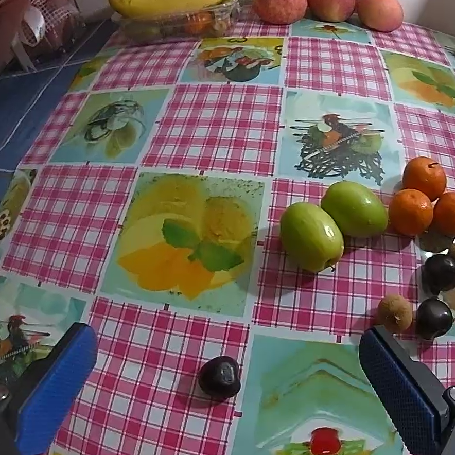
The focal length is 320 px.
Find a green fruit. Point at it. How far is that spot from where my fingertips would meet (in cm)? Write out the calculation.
Where the fingertips would meet: at (225, 315), depth ~ 13.1 cm
Green fruit: at (310, 235), depth ~ 19.9 cm
Ahead = object depth - fingertip depth = 19.9 - 13.1 = 6.8 cm
Right of the fingertips ~ 5.5 cm
Down from the fingertips ~ -3.3 cm
Total distance = sqrt(ahead**2 + right**2 + down**2) = sqrt(6.8**2 + 5.5**2 + (-3.3)**2) = 9.3 cm
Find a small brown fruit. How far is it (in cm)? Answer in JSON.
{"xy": [393, 315], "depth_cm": 18.0}
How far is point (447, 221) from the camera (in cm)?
20.6
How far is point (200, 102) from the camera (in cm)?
32.2
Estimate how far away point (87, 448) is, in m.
0.169
